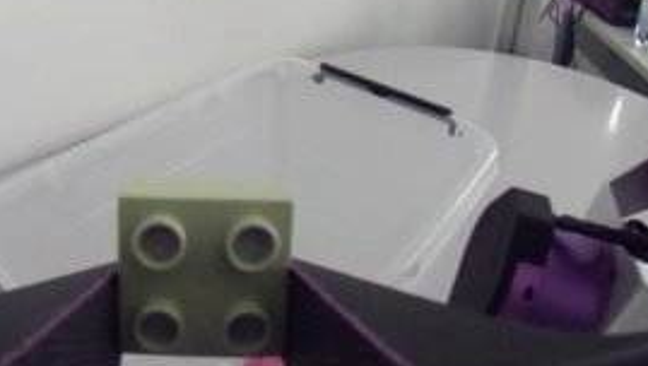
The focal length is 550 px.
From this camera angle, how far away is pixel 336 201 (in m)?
0.436

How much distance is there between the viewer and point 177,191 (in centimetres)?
9.8

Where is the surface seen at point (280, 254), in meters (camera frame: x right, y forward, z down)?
(-0.008, 0.100, 0.013)

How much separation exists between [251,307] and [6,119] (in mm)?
540

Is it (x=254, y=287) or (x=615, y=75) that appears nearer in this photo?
(x=254, y=287)

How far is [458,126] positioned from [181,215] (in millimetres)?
290

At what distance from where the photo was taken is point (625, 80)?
1248 mm

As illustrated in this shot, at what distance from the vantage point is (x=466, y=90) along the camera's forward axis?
81.4 centimetres

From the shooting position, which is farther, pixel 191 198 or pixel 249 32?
pixel 249 32

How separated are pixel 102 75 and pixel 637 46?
45.38 inches

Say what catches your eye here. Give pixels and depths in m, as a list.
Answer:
- lime brick [205, 270]: 0.097 m

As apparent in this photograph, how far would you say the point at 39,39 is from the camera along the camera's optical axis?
0.506 metres

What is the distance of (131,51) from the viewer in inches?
23.95

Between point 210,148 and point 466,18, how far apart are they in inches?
43.18

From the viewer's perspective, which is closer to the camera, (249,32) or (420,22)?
(249,32)

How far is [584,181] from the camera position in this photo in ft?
2.105

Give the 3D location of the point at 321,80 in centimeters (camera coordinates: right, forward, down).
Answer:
(-0.1, 40.2, -7.6)

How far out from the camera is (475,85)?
837mm
